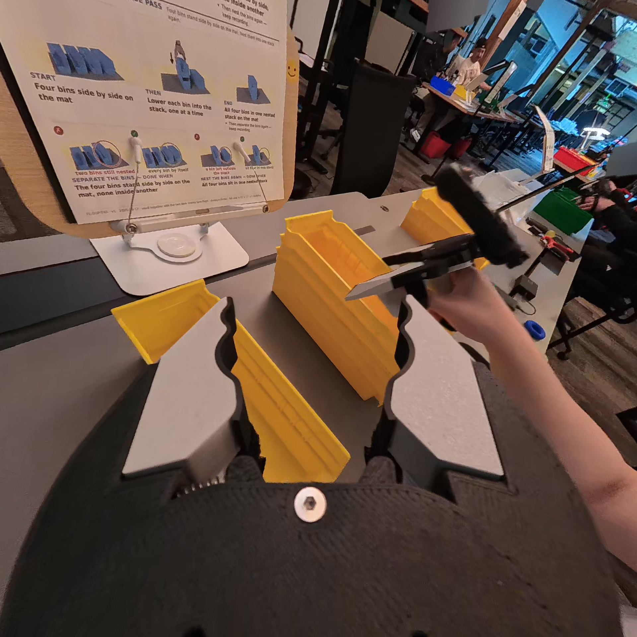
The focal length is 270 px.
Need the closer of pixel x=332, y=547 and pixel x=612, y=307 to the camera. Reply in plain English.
pixel x=332, y=547
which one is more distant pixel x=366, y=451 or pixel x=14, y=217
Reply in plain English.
Pixel x=14, y=217 lies farther out.
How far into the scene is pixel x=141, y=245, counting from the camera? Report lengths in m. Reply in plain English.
About 0.459 m.
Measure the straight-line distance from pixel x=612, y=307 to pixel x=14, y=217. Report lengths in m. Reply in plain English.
That's roughly 3.303 m.
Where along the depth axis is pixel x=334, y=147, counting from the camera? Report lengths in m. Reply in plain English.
3.028 m or so.
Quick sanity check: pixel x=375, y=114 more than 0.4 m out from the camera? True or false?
true
